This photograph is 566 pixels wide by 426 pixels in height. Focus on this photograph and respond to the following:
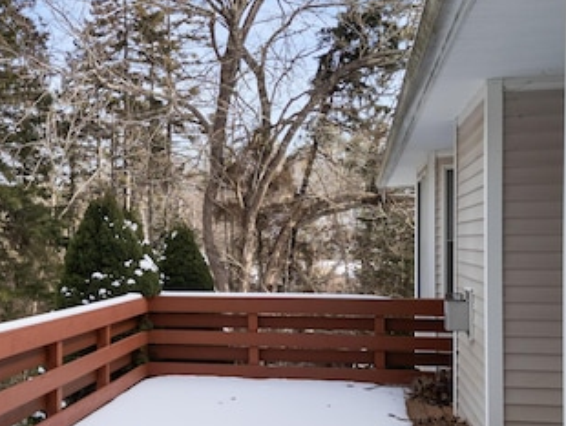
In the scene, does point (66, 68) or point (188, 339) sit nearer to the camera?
point (188, 339)

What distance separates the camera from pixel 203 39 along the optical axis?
12689mm

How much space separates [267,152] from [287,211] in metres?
2.73

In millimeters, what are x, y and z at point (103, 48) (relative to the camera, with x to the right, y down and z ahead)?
(-2748, -2507, 11267)

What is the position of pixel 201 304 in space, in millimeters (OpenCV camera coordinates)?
(-776, 867, 7033)

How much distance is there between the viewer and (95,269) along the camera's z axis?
663 cm

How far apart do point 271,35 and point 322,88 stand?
122 centimetres

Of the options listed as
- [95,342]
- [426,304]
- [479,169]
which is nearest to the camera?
[479,169]

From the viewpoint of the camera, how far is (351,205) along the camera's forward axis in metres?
16.0

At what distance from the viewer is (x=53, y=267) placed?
14677 millimetres

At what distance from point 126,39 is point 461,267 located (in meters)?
8.44

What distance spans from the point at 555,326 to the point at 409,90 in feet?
4.88

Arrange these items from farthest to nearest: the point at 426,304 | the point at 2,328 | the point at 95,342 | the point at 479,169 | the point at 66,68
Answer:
the point at 66,68 → the point at 426,304 → the point at 95,342 → the point at 479,169 → the point at 2,328

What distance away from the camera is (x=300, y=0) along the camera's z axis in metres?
12.4

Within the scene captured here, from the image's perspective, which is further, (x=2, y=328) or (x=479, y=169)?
(x=479, y=169)

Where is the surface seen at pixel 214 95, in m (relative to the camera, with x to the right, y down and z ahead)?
(-1.15, -1.92, 12.38)

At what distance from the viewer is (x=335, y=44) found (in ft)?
42.7

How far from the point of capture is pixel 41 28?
40.9 ft

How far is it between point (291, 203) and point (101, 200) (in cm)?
890

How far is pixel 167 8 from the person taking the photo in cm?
1221

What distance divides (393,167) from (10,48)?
6468 millimetres

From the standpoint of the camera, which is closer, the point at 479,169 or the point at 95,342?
the point at 479,169

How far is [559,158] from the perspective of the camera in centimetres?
417
